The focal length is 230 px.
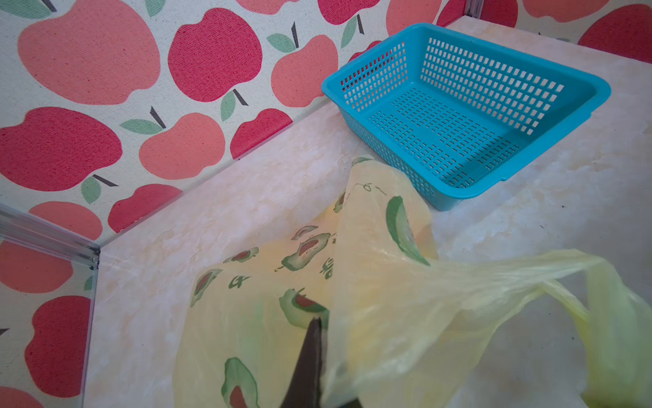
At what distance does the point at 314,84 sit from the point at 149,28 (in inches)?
13.44

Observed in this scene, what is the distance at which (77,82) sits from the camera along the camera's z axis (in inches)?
15.16

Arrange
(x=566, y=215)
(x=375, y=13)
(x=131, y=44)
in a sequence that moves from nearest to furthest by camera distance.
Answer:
(x=566, y=215) → (x=131, y=44) → (x=375, y=13)

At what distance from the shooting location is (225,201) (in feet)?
1.66

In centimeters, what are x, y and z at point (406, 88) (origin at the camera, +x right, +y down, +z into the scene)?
(20.0, -24.4, 53.3)

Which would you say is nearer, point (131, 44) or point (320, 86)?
point (131, 44)

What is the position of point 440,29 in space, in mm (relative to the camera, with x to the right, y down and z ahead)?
(231, -310, 443)

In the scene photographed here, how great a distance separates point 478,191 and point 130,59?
57.8 centimetres

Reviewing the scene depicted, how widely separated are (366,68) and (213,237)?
454mm

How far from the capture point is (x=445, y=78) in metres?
0.47

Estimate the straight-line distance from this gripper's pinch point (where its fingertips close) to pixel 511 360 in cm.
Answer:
29.1

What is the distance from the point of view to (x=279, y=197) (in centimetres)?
47.2

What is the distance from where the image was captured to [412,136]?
0.46m

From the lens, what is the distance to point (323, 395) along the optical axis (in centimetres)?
6.0

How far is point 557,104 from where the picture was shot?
0.33 meters

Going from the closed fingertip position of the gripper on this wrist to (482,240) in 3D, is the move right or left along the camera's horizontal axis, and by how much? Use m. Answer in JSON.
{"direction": "right", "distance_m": 0.231}

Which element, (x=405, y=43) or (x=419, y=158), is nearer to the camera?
(x=419, y=158)

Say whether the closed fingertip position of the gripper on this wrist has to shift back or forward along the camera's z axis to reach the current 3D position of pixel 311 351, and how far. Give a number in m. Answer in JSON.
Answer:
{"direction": "back", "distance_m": 0.021}

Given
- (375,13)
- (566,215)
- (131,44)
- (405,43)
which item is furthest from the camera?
(375,13)

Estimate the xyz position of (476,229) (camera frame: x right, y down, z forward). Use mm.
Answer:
(229, 41, 337)

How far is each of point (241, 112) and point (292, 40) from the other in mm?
190

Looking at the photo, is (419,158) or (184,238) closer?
(419,158)

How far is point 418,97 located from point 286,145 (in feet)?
1.04

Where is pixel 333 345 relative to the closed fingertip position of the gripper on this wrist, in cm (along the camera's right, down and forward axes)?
(0.4, -0.5, -1.9)

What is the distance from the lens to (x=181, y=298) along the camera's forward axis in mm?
408

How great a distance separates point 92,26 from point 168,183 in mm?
297

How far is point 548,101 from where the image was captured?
1.105 feet
